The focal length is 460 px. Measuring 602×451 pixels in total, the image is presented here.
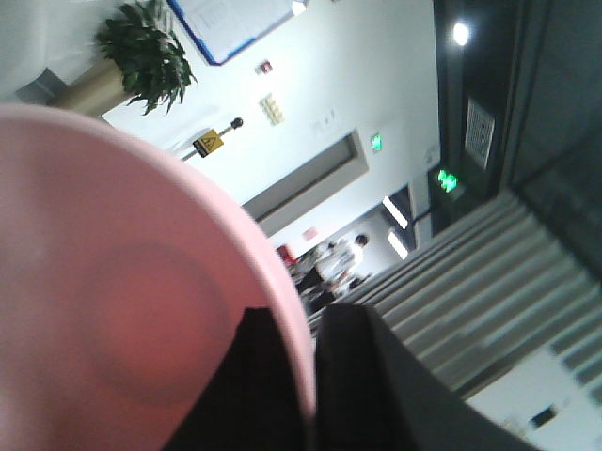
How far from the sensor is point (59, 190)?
131 millimetres

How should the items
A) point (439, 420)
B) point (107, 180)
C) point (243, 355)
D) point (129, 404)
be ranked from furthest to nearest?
point (129, 404), point (107, 180), point (243, 355), point (439, 420)

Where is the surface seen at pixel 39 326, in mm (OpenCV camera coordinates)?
(-85, 37, 154)

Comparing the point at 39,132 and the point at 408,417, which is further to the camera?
the point at 39,132

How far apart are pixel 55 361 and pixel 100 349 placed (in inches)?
0.56

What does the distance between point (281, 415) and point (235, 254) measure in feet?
0.204

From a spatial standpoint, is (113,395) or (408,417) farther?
(113,395)

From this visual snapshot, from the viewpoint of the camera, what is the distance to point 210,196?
10.3 centimetres

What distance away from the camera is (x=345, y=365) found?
0.311ft

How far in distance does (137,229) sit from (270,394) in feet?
0.267

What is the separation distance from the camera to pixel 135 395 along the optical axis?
0.159m

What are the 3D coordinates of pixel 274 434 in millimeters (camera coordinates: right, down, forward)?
(-4, 37, 80)

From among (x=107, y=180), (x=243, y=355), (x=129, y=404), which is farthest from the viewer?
(x=129, y=404)

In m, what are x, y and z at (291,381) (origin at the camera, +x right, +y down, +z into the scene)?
(-0.001, 0.033, 0.091)

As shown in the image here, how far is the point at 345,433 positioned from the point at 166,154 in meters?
0.070

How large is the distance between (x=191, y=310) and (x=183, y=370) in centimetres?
2.1

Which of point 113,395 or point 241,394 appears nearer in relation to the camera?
point 241,394

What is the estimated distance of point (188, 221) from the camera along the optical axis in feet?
0.457

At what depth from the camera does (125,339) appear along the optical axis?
160 millimetres

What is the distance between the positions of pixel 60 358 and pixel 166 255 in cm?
5.0

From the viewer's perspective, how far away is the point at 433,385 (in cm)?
8.2

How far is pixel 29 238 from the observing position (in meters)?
0.144

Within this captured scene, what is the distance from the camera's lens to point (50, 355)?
0.511 feet
